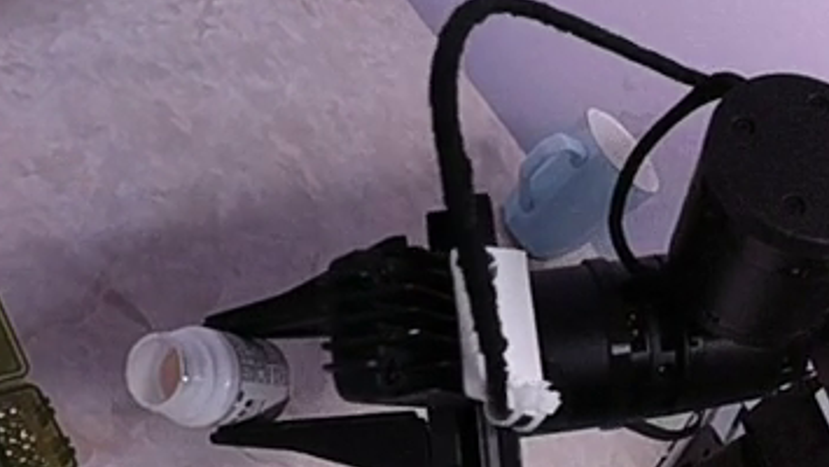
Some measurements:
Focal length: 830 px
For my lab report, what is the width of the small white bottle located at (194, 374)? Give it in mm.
31 millimeters

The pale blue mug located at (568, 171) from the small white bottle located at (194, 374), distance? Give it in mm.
420 millimeters

